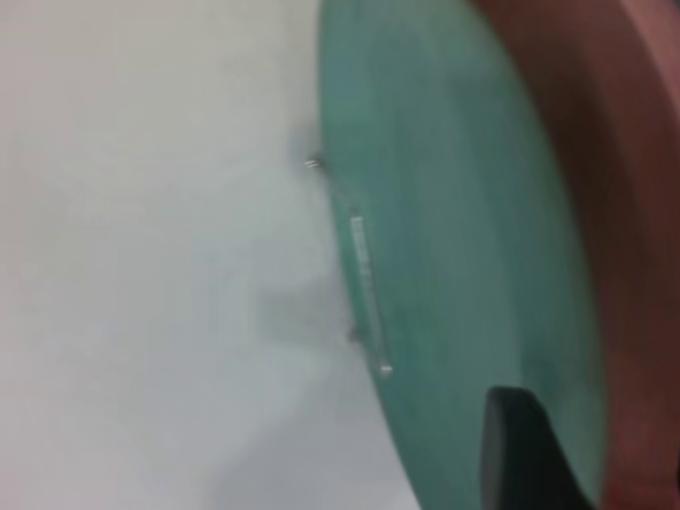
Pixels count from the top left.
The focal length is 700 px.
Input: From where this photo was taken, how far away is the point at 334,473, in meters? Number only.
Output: 0.354
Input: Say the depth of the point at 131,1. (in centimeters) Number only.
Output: 31.2
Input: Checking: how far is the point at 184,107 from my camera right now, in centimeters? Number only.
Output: 32.0
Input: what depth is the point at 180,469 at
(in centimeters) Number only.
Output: 34.4
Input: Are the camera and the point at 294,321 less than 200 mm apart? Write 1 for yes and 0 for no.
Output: 0
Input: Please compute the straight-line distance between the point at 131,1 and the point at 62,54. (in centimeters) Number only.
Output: 3.8
